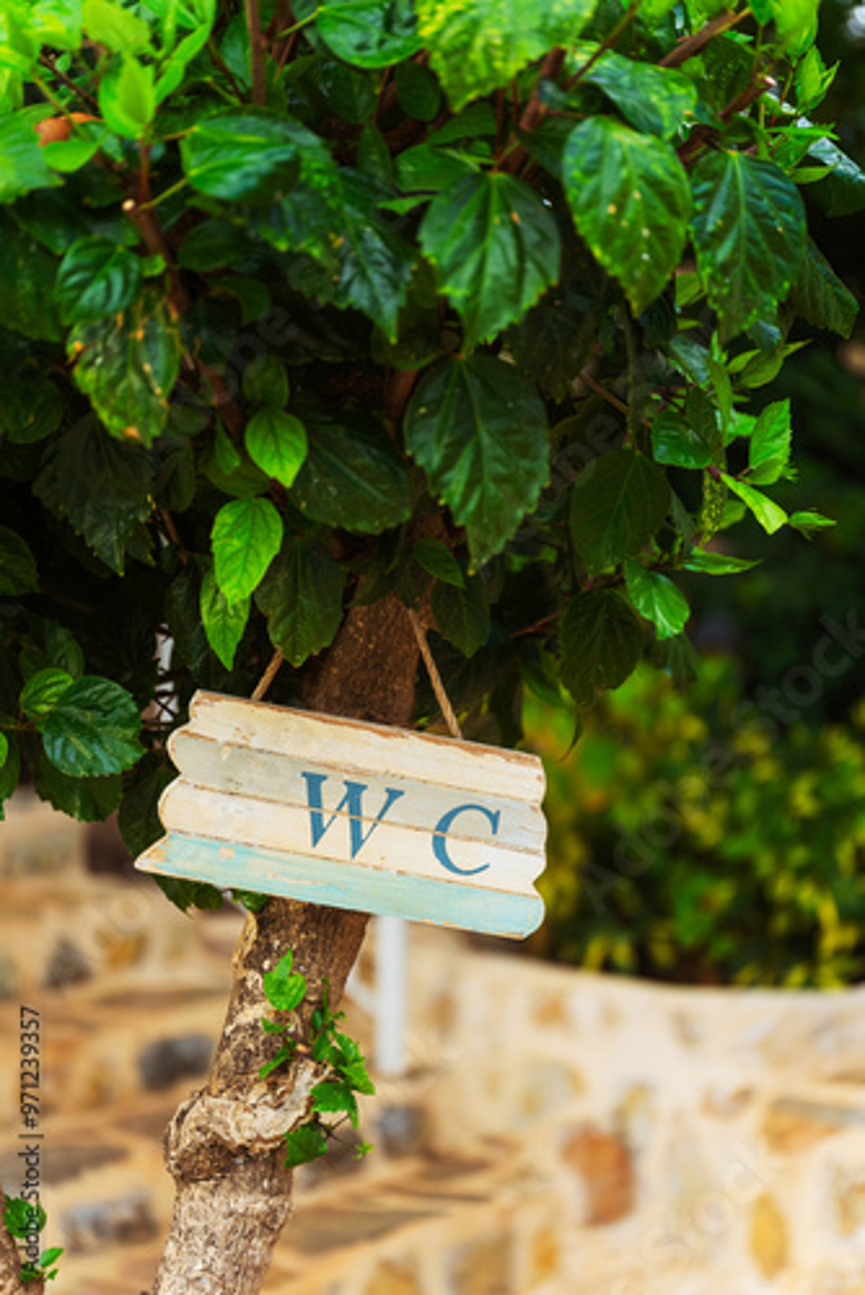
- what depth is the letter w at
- around 1.26 m
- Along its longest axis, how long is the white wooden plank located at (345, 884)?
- around 0.24 m
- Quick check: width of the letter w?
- around 0.05 m
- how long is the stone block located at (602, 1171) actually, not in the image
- around 0.14 m
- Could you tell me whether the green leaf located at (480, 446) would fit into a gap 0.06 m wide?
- no
